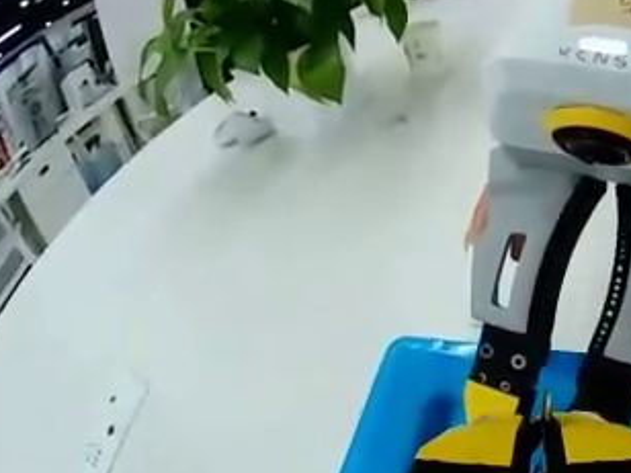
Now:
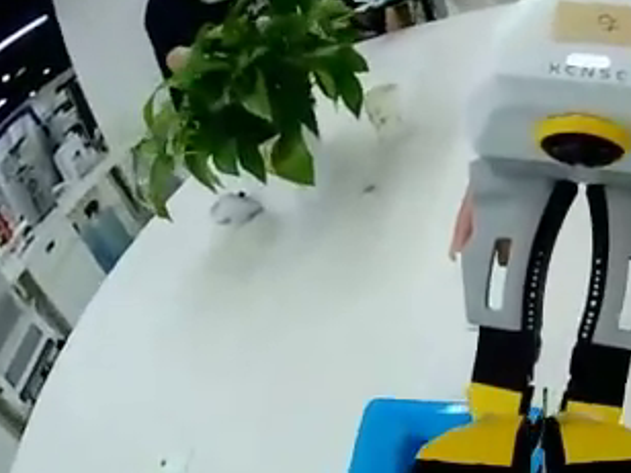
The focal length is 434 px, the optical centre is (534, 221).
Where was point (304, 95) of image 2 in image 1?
[345, 8]
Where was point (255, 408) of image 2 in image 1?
[235, 343]
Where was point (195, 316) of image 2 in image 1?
[181, 236]
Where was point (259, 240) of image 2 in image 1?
[268, 163]
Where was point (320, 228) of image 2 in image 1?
[339, 154]
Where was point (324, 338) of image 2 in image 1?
[333, 268]
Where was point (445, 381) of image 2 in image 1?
hidden
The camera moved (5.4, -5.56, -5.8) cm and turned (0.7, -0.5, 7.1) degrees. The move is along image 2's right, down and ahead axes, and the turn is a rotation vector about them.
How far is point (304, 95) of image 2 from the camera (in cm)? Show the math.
Same point in image 1: (345, 8)
Lens distortion: too large to triangulate
Estimated depth: about 48.9 cm
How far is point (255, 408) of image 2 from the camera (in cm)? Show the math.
Same point in image 1: (235, 343)
Lens distortion: too large to triangulate
Estimated depth: about 32.9 cm
